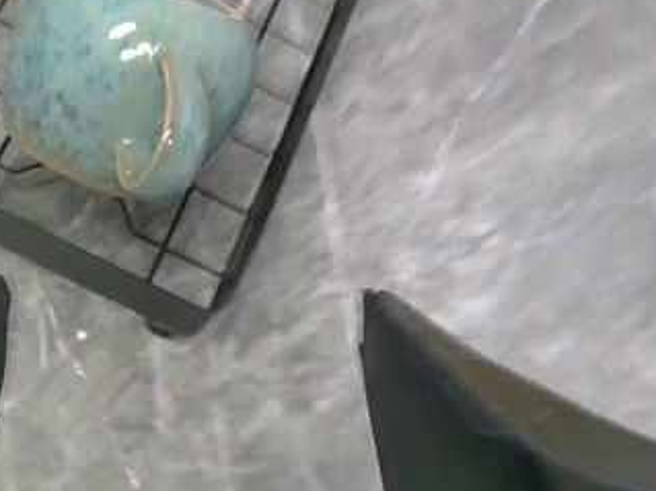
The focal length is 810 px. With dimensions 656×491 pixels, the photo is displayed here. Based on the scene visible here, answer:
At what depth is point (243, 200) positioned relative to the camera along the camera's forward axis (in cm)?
42.6

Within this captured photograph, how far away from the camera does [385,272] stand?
447 mm

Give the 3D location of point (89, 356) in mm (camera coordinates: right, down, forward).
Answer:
(-113, 53, 374)

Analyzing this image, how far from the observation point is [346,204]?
0.450 m

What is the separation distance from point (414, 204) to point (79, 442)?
0.225 meters

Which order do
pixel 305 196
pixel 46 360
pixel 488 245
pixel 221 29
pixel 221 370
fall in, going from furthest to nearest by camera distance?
pixel 488 245 > pixel 305 196 > pixel 221 370 > pixel 46 360 > pixel 221 29

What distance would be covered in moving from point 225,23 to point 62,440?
0.200 meters

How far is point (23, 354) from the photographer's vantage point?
362mm

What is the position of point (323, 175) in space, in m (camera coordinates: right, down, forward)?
(-0.003, -0.039, 0.451)

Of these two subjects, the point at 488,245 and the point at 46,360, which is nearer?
the point at 46,360

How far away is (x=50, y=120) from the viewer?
30.9 centimetres

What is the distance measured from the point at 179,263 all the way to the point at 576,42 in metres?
0.318

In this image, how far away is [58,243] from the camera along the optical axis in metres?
0.315

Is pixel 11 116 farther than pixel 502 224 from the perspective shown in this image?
No

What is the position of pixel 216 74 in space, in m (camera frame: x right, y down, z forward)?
(-0.044, -0.068, 0.317)

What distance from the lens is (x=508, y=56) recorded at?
1.732ft

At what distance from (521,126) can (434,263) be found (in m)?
0.116

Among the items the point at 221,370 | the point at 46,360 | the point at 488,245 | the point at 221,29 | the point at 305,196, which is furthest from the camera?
the point at 488,245

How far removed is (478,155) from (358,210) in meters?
0.090

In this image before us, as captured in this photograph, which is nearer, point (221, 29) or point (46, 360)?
point (221, 29)

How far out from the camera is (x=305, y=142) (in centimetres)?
45.3

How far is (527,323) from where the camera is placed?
47.1 cm
